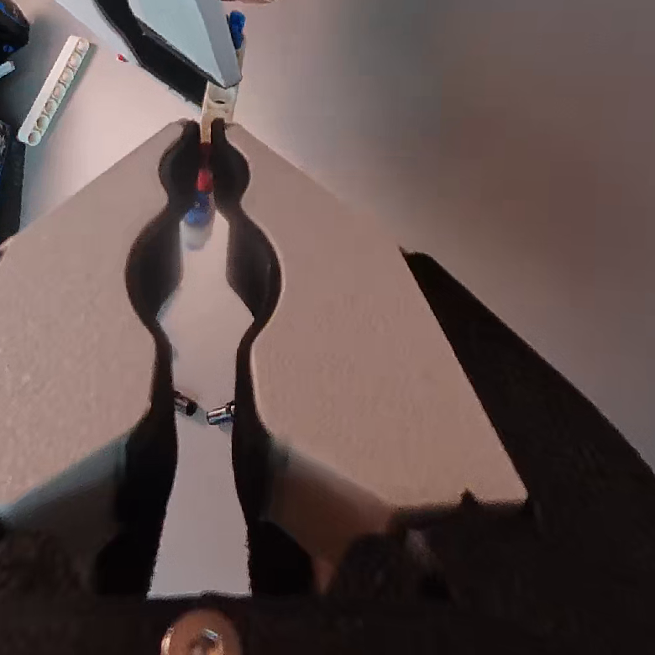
depth at pixel <301, 463>: 7.3cm
pixel <606, 124> distance from lens: 17.9cm
camera depth of pixel <359, 14>: 21.8cm
distance from camera to pixel <76, 393>: 7.4cm
camera proximity pixel <464, 236> vs pixel <99, 510>: pixel <99, 510>
